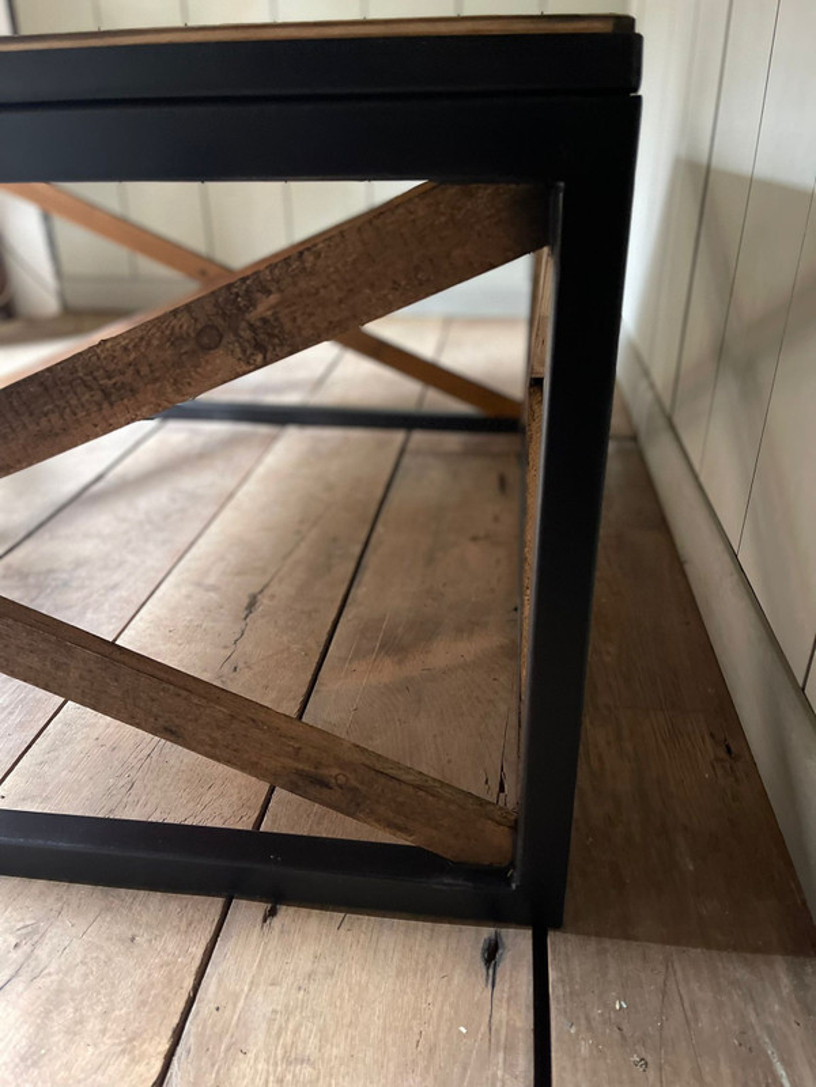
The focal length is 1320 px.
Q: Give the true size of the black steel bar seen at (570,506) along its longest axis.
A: About 37.6 cm.
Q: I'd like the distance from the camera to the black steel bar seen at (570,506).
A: About 60.4 cm.
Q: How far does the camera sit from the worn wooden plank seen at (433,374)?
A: About 116.8 cm.
